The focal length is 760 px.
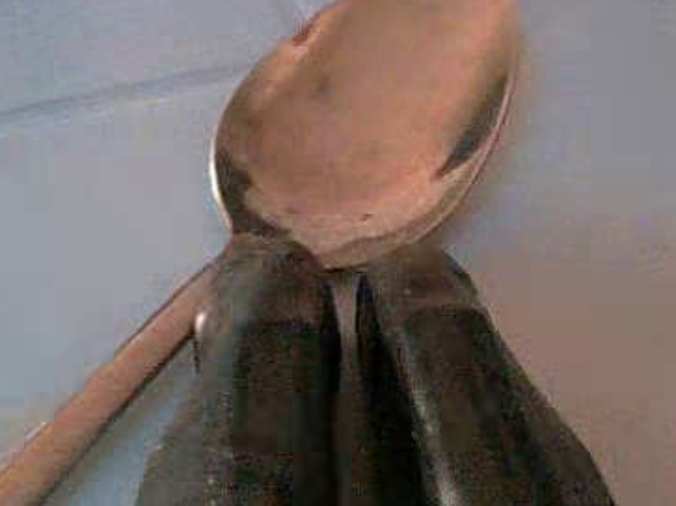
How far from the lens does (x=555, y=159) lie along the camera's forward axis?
14.1 cm

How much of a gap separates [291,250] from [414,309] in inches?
0.87

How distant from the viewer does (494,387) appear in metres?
0.067

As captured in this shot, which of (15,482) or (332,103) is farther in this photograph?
(332,103)

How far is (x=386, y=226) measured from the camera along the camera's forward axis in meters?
0.123

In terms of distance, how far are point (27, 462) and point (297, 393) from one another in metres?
0.043

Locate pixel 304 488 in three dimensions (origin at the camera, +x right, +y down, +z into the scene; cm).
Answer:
(-0.3, 1.9, 6.0)

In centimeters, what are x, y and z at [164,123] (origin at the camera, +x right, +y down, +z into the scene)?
(-3.1, -2.3, 13.4)

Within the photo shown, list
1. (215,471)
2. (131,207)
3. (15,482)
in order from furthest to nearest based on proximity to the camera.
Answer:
(131,207)
(15,482)
(215,471)

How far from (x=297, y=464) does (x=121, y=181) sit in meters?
0.077

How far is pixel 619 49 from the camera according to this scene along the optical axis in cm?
17.5

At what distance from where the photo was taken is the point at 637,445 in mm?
113

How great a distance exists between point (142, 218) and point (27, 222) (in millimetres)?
18

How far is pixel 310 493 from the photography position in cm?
6.0

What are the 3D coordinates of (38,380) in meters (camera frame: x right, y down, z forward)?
(-0.040, 0.017, 0.100)

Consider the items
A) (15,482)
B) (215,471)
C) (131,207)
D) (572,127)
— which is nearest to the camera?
(215,471)

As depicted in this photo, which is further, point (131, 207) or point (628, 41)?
point (628, 41)

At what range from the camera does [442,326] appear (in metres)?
0.073

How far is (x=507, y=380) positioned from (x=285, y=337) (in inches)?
0.82

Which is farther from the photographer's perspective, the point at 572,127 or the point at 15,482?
the point at 572,127

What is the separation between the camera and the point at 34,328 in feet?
0.345

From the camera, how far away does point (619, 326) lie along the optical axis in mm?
124
